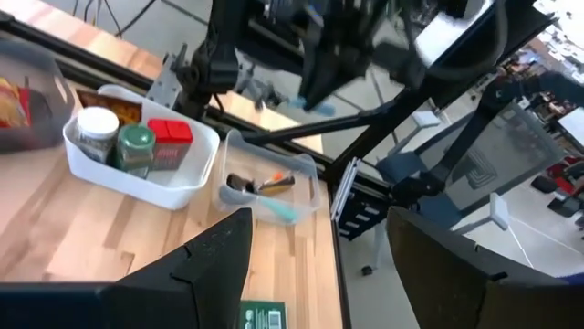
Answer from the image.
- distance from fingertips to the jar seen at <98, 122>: 38.3 cm
